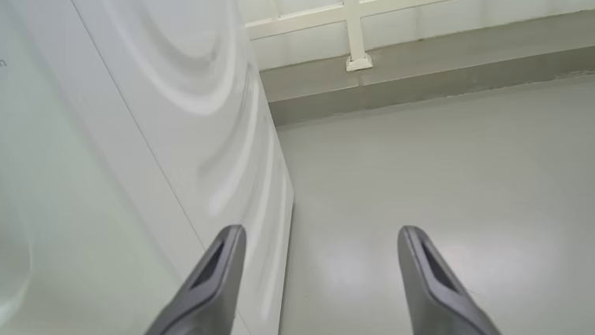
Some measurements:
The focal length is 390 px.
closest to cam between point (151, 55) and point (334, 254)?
Point (151, 55), by the look of it.
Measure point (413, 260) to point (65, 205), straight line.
They're about 26 cm apart.
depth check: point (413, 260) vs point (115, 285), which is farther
It would be point (115, 285).
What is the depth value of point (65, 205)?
Looks like 26 cm.
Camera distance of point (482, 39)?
105 cm, roughly.
